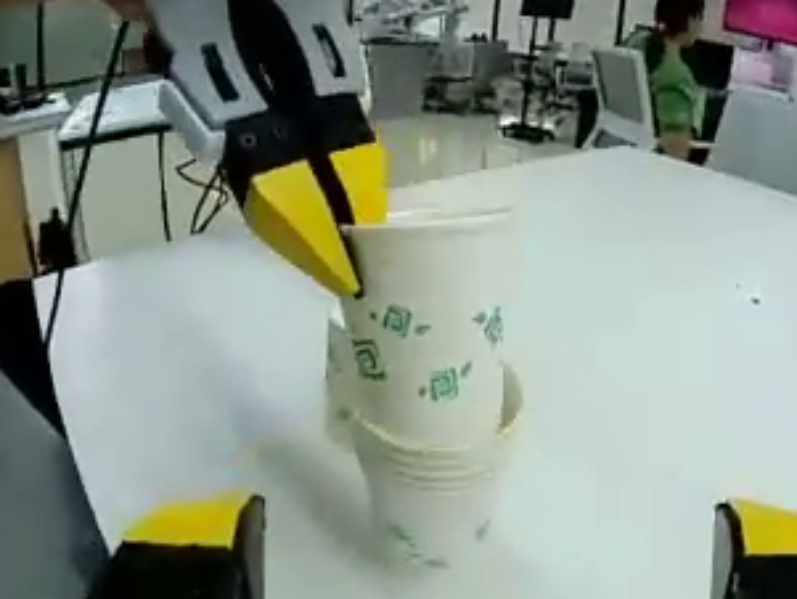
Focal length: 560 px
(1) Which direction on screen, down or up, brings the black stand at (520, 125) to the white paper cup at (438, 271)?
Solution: down
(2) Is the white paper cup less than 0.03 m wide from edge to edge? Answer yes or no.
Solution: no
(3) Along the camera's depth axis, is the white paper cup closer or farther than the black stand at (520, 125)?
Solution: closer
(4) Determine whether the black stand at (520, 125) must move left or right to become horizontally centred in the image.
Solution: left
